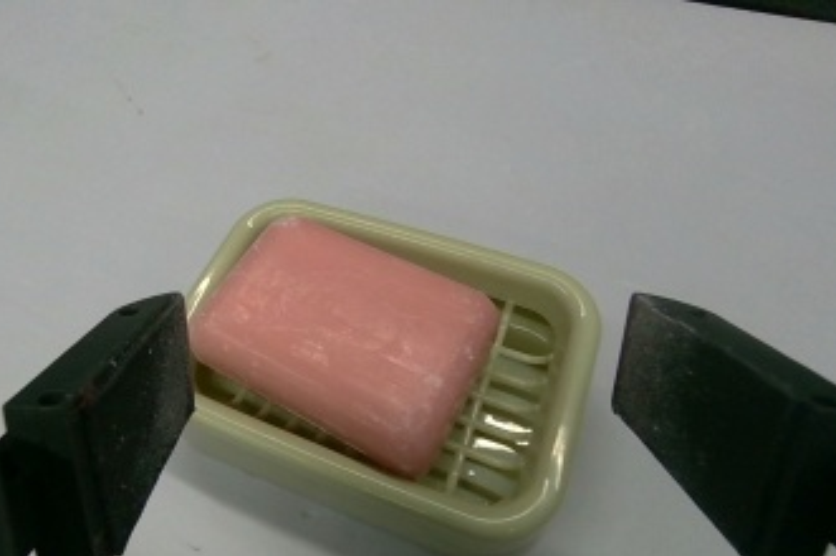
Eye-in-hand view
End to end, the pink soap bar near column 344, row 332 spans about 75 mm.
The estimated depth of the pink soap bar near column 344, row 332 from the camera is 146 mm.
Measured in 3D, the distance from the soap dish near column 476, row 509 to the pink soap bar near column 344, row 332 is 55 mm.
A grasp on the pink soap bar near column 344, row 332 requires a jaw opening of about 51 mm.
